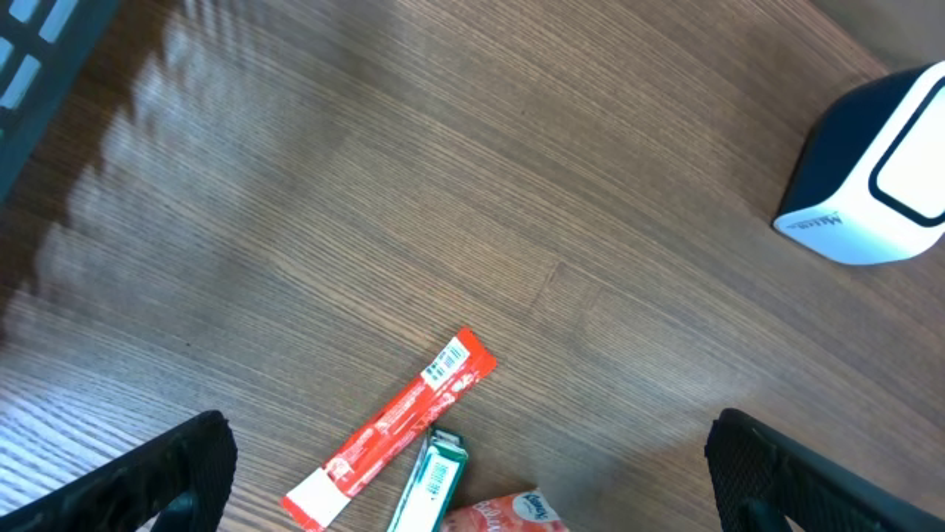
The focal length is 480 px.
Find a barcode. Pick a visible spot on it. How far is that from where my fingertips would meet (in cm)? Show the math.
Where the fingertips would meet: pixel (468, 437), depth ~ 9.5 cm
Barcode: pixel (454, 353), depth ~ 31.1 cm
Forward = object depth - fingertip depth = 31.1 - 9.5 = 21.6 cm
Right of the fingertips ~ -1.2 cm
Down from the fingertips ~ 2.2 cm
Total distance = sqrt(forward**2 + right**2 + down**2) = sqrt(21.6**2 + (-1.2)**2 + 2.2**2) = 21.7 cm
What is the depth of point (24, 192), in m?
0.264
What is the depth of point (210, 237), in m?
0.285
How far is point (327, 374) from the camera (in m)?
0.301
